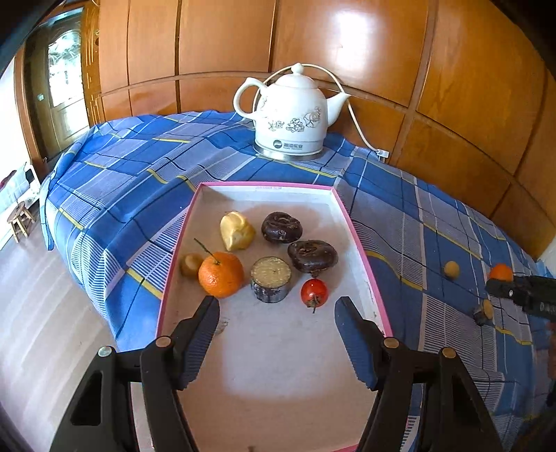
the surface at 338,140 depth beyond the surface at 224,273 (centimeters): 33.4
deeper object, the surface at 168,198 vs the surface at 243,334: surface at 168,198
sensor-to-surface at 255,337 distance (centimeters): 17.0
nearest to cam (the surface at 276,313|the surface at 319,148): surface at 276,313
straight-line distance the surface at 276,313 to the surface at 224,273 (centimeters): 6.0
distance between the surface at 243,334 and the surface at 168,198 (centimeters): 20.9
